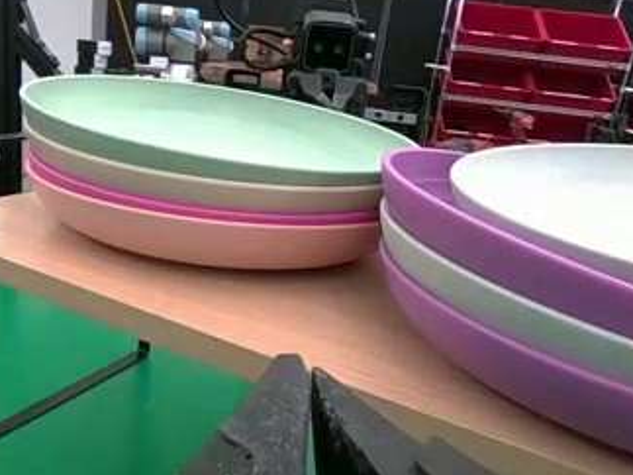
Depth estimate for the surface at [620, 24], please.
The camera is 149.1 in from the surface at [620, 24].

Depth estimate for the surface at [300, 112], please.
The camera is 15.0 in from the surface at [300, 112].

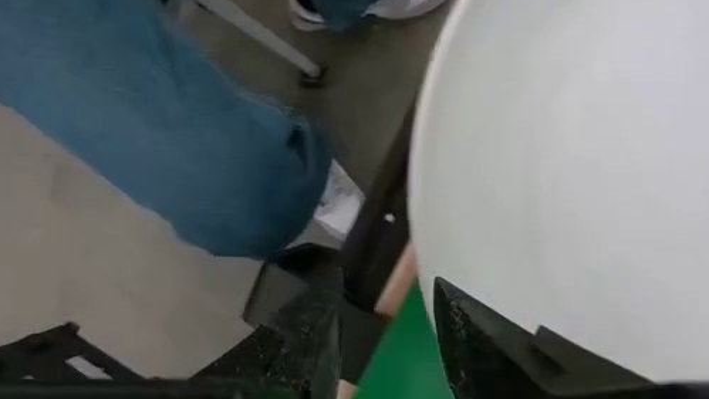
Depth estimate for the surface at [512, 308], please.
The camera is 4.9 in from the surface at [512, 308].

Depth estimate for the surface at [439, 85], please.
The camera is 4.4 in from the surface at [439, 85].

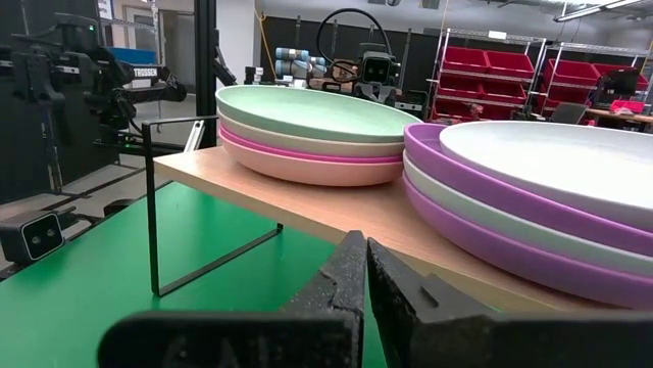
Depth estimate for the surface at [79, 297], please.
The camera is 12.3 in from the surface at [79, 297].

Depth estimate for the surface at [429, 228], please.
The camera is 8.2 in from the surface at [429, 228].

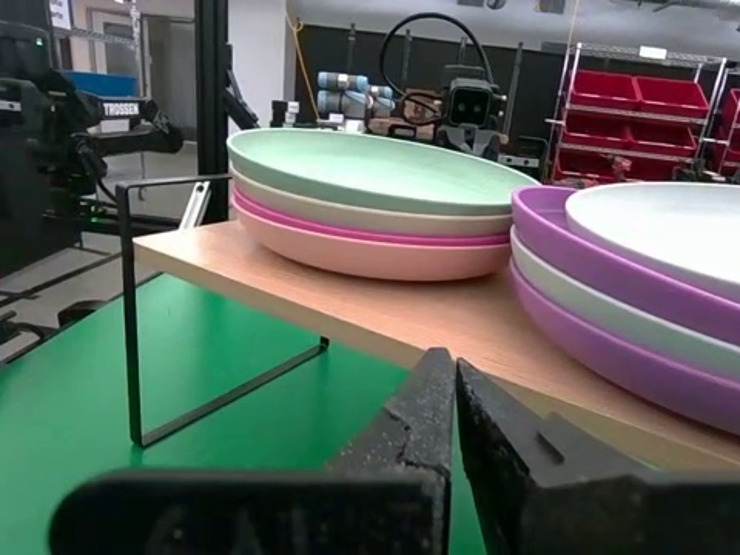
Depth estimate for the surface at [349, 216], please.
The camera is 8.9 in from the surface at [349, 216].

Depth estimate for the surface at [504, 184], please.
The camera is 13.3 in from the surface at [504, 184].

